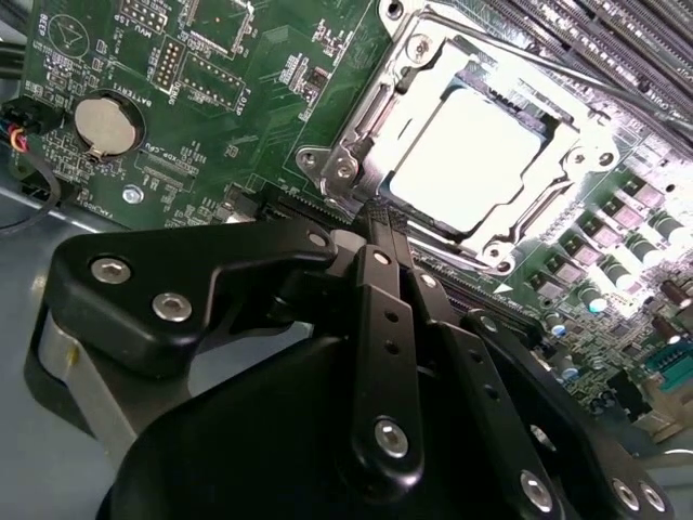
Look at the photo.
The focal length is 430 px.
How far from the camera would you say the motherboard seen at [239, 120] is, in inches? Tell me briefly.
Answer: Looks like 5.9in.
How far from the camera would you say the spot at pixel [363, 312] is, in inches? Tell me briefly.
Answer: Looks like 3.5in.
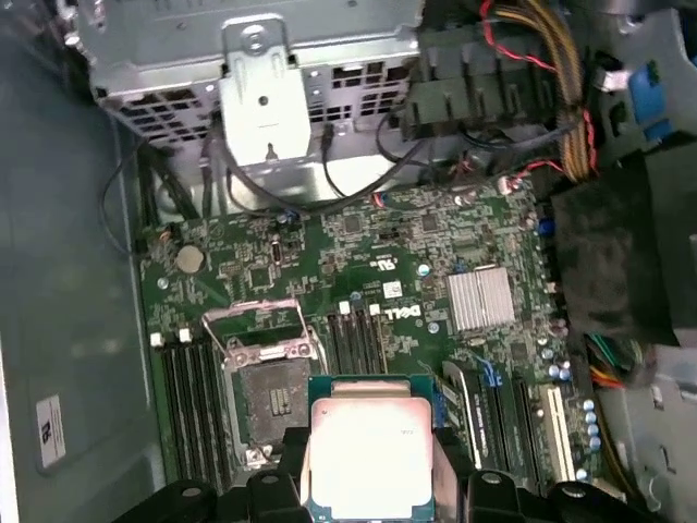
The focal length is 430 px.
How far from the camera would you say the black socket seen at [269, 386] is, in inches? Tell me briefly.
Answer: Looks like 12.5in.
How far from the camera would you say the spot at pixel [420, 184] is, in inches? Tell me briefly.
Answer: Looks like 13.5in.
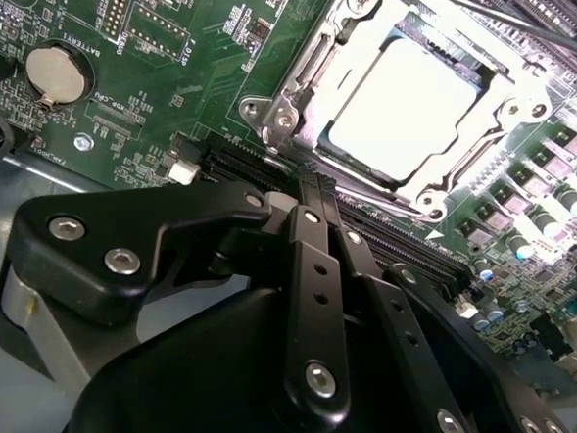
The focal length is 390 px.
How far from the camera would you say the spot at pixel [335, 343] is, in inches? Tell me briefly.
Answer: Looks like 2.8in.
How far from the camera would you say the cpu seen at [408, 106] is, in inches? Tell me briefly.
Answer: Looks like 5.5in.
